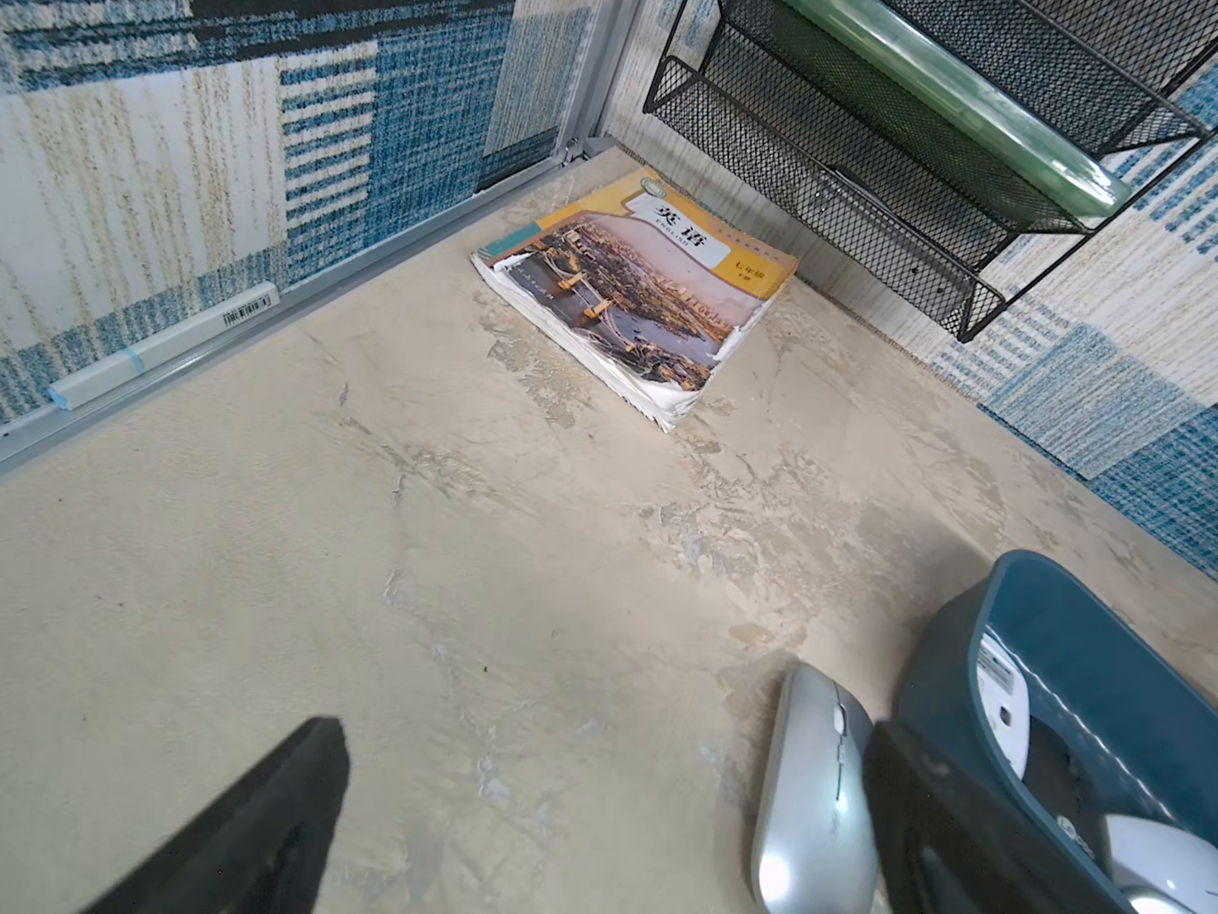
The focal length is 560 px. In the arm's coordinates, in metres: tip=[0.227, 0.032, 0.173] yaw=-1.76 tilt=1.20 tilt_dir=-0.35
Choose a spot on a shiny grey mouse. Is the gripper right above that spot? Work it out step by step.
Shiny grey mouse: pixel (812, 866)
Spot straight below the gripper: (451, 845)
Error right in the image ≈ 0.141 m
Error up in the image ≈ -0.004 m
Image right, in the arm's axes = (cos(yaw), sin(yaw)) = (cos(-1.76), sin(-1.76)) = (-0.188, -0.982)
Image up, in the arm's axes = (-sin(yaw), cos(yaw)) = (0.982, -0.188)
Move = error right × image right + error up × image up = 0.141 × (-0.188, -0.982) + (-0.004) × (0.982, -0.188) = (-0.030, -0.138) m
Goal = tip + move = (0.227, 0.032) + (-0.030, -0.138) = (0.197, -0.106) m
Distance to move = √((-0.030)² + (-0.138)²) = 0.141 m
Lined up (within 0.02 m)? 0.141 ≥ 0.02, so no
